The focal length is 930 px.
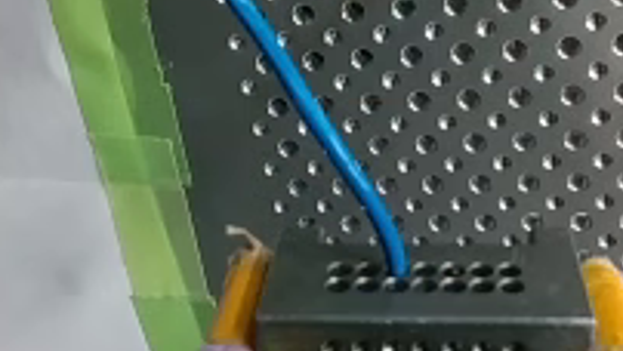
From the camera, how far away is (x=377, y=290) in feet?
0.386

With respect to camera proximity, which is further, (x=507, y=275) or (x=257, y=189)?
(x=257, y=189)

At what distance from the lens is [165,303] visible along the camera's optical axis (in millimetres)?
468

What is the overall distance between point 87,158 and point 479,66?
187mm

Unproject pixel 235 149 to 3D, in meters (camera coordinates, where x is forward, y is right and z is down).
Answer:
(0.404, -0.032, -0.011)

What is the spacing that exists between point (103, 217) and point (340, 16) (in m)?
0.165

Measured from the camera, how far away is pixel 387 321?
112 millimetres

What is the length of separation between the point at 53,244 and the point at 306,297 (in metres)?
0.374

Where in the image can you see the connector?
(420,324)

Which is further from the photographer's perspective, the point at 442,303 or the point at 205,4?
the point at 205,4

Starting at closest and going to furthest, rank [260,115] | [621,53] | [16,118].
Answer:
[621,53] < [260,115] < [16,118]

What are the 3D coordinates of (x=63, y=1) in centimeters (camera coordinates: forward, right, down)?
(38.7, -9.9, -7.0)

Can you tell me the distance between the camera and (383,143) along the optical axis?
0.386 metres

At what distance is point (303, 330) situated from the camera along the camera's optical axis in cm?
11.4

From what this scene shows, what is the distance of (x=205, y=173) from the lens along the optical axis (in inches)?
16.38

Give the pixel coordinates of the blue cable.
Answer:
(257,29)

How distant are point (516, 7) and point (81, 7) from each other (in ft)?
0.573

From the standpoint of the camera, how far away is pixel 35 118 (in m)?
0.429

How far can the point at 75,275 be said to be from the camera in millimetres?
478
